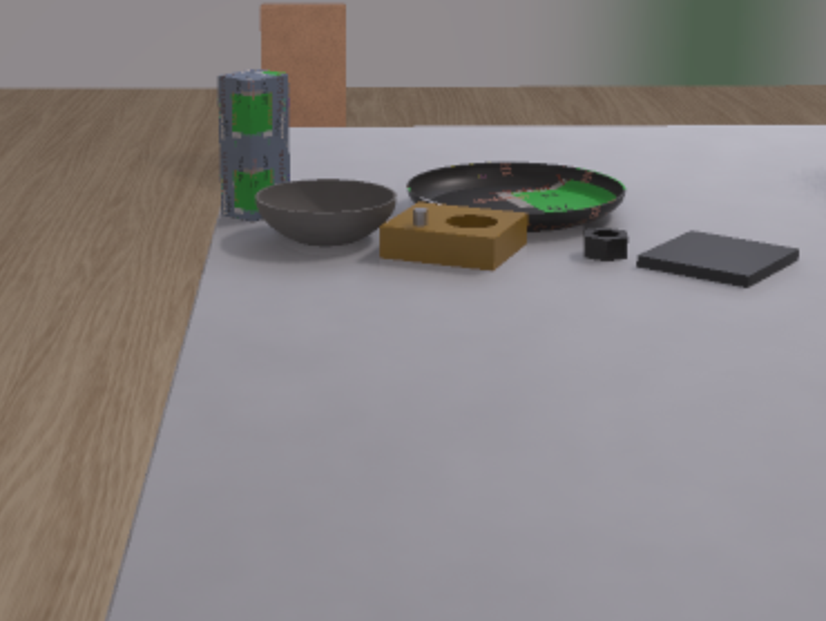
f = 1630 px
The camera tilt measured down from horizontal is 18°.
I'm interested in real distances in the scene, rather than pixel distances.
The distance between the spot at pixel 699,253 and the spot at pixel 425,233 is 163 mm.
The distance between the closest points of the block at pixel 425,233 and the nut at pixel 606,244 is 37 mm.
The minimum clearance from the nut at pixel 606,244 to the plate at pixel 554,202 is 30 mm.
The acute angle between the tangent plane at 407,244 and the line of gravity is 0°.
